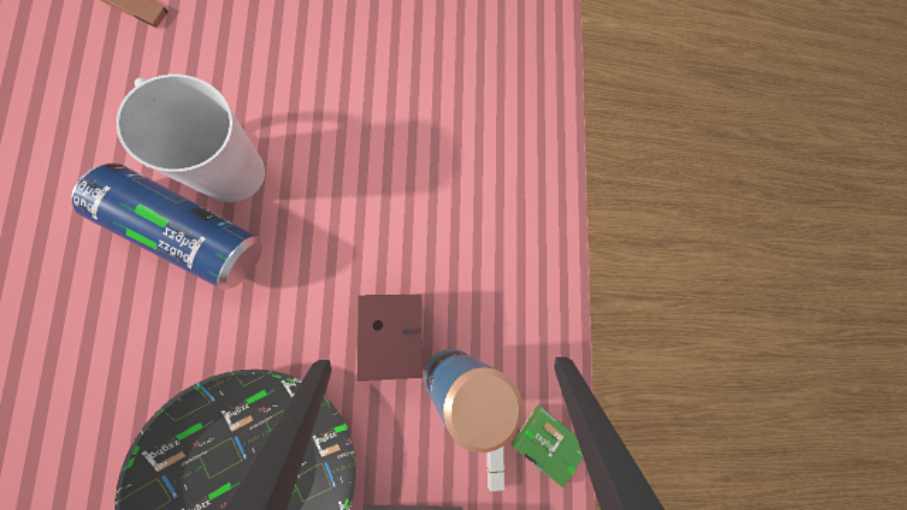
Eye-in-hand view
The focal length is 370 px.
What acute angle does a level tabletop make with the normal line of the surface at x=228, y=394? roughly 61°
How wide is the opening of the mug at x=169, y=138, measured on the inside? roughly 70 millimeters
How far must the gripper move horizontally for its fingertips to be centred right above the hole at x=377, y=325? roughly 22 millimeters
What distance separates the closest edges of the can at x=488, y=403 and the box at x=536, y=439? roughly 63 millimeters
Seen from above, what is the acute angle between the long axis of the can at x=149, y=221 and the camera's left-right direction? roughly 28°
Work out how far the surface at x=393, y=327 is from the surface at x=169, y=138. roughly 245 millimeters
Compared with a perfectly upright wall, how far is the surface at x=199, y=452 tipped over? roughly 89°
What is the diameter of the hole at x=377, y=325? roughly 9 millimeters
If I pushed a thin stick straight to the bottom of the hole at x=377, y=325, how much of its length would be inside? roughly 8 millimeters
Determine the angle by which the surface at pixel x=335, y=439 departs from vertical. roughly 58°
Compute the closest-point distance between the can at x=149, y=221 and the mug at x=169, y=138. roughly 11 millimeters
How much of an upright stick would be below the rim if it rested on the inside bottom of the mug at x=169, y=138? roughly 96 millimeters
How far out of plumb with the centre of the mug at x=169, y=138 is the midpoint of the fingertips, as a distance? roughly 223 millimeters
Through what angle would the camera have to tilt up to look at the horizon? roughly 77°
